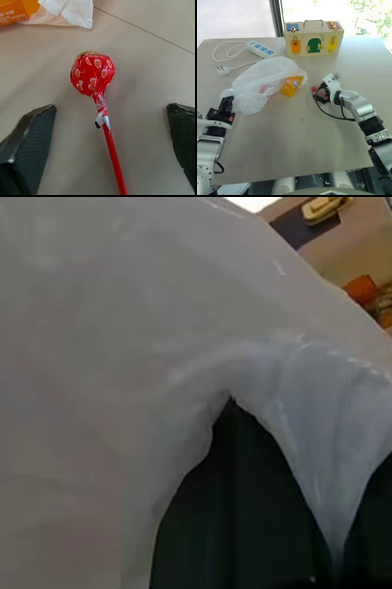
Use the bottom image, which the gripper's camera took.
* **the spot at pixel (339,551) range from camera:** 0.068 metres.
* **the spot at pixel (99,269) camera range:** 0.106 metres.
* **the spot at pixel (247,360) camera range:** 0.081 metres.
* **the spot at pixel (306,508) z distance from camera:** 0.068 metres.
